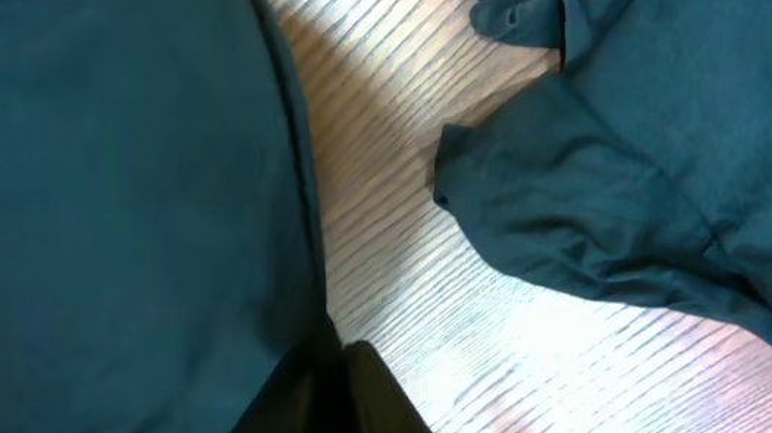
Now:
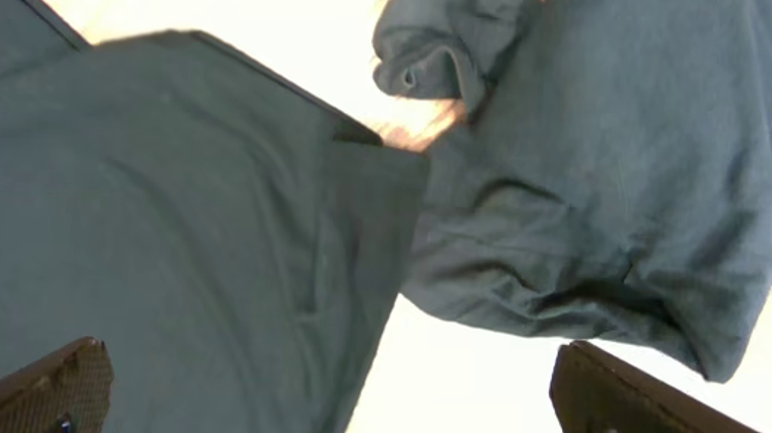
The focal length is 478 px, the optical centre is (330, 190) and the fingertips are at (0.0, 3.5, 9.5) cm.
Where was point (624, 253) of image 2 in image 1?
[709, 224]
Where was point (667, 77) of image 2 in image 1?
out of view
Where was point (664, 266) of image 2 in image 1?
[754, 240]
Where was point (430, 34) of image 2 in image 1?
out of view
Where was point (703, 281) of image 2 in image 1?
out of view
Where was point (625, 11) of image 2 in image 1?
out of view
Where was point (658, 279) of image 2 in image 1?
[745, 253]
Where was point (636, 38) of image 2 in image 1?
out of view
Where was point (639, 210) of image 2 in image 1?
[736, 180]
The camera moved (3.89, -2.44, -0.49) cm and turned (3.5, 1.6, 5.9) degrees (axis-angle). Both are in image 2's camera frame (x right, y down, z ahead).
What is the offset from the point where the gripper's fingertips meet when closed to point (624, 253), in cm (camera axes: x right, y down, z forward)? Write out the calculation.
Same point in image 1: (709, 224)
Lens distortion: small
Corrected for the turn = (709, 224) rotated by (-3.5, -1.6, -5.9) degrees = (692, 215)
Shift in x = 692 - 624 = 68 px
Pixels from centre = 692 - 330 = 362 px
Depth = (focal length * move right - pixels from centre * move ahead) / shift = (478 * 3.89 - 362 * (-0.49)) / 68 = (1859.42 - (-177.38)) / 68 = 2036.8 / 68 = 30.0 cm
Right of the camera: about 18.7 cm
Down from the camera: about 4.0 cm
Offset = (right, down, depth) - fingertips = (18.7, 4.0, 30.0) - (0.0, 3.5, 9.5) = (18.7, 0.5, 20.5) cm
Between the fingers? no
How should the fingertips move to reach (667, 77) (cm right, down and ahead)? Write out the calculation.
Same point in image 1: out of view, so can't triangulate
Depth: about 24.5 cm
Right of the camera: about 17.5 cm
Down from the camera: about -5.9 cm
Offset = (right, down, depth) - fingertips = (17.5, -5.9, 24.5) - (0.0, 3.5, 9.5) = (17.5, -9.4, 15.0) cm
Between the fingers? no
